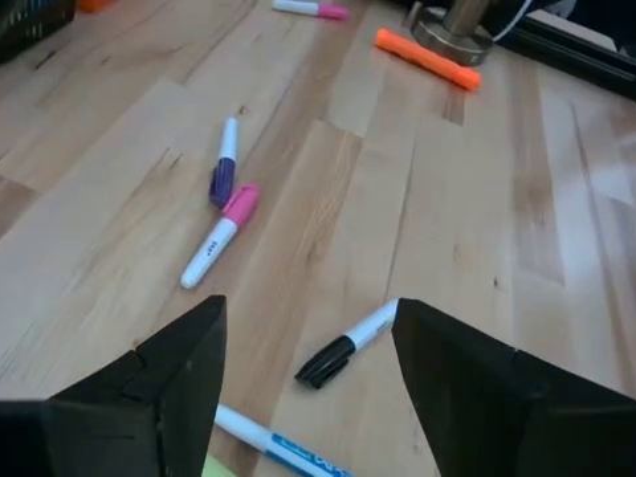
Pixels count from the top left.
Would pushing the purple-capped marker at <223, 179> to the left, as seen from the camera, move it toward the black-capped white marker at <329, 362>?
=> No.
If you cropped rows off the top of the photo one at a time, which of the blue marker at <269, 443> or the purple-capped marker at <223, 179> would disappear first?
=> The purple-capped marker.
